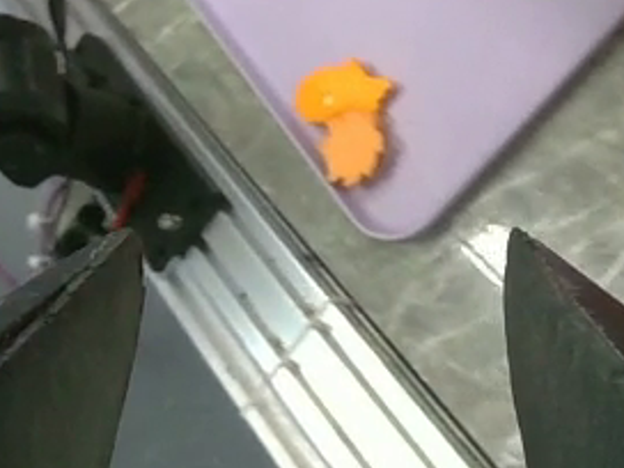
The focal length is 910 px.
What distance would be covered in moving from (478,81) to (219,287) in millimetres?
207

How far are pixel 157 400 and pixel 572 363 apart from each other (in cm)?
50.2

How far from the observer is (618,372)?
8.8 centimetres

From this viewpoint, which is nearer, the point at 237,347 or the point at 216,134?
the point at 237,347

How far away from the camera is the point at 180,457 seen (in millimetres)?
562

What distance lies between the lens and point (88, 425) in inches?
5.02

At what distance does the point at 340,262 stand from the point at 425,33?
0.450 feet

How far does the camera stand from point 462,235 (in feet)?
1.54

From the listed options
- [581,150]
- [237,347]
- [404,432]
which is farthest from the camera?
[237,347]

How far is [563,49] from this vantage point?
443 mm

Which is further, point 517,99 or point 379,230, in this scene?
point 379,230

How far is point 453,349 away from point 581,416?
14.61 inches

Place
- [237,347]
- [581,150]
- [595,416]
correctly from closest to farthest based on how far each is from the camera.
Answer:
[595,416], [581,150], [237,347]

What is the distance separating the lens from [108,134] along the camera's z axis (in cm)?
58.5

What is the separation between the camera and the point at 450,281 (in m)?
0.47

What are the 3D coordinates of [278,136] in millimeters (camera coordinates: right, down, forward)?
(-20, -61, 554)

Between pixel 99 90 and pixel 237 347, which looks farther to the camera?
pixel 99 90

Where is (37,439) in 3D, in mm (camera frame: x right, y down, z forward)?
(-32, 24, 108)

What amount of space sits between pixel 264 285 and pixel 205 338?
5.4 cm

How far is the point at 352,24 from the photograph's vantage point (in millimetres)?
527

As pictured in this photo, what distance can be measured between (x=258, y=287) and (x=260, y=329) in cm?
2.4

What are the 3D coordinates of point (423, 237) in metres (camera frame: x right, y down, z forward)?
(0.060, 0.001, 0.483)

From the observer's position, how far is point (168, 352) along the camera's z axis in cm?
58.0
